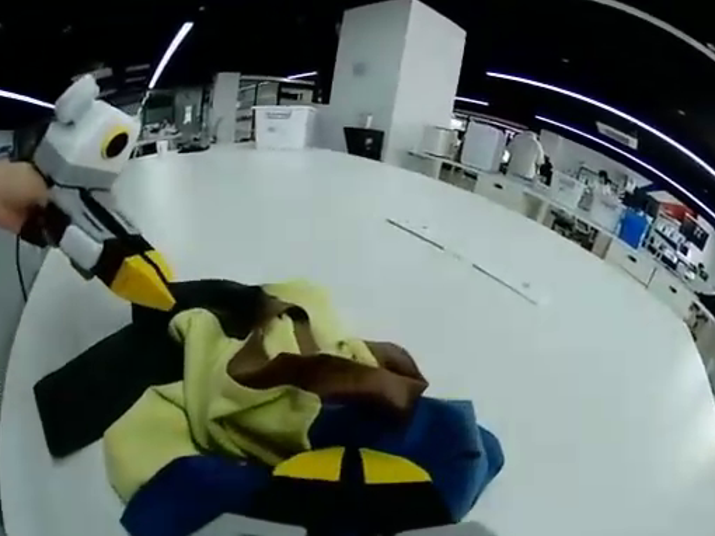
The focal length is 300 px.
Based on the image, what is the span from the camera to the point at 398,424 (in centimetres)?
10.3

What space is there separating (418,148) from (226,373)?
2.82 meters

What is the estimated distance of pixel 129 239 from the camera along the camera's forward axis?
172mm

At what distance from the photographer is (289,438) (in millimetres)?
102

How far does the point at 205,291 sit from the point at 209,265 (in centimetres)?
11.7

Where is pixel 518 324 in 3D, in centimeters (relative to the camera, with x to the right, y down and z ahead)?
(17.5, 5.6, 28.3)

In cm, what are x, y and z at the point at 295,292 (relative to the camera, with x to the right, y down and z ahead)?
(-5.1, 2.0, 23.8)

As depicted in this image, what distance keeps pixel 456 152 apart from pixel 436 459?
267.3 cm

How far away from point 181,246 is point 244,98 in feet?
21.94

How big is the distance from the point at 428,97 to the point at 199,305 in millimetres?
3138

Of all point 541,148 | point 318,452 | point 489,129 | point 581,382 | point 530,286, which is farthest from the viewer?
point 541,148

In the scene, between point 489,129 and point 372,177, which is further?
point 489,129

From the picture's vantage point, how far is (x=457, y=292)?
12.64 inches

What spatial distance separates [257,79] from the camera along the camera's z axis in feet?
17.46

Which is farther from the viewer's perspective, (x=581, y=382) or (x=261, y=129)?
(x=261, y=129)

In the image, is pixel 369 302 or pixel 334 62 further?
pixel 334 62

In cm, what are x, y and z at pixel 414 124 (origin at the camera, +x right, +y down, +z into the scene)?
(56.6, -145.1, 266.7)

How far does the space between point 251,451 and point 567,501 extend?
0.20 metres

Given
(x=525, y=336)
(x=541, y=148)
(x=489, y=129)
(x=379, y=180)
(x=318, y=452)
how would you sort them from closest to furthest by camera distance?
(x=318, y=452), (x=525, y=336), (x=379, y=180), (x=489, y=129), (x=541, y=148)

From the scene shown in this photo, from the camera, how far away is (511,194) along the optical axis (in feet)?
6.52

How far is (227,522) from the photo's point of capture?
1.79 inches

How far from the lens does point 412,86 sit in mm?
2456

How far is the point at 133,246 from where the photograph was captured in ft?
0.56
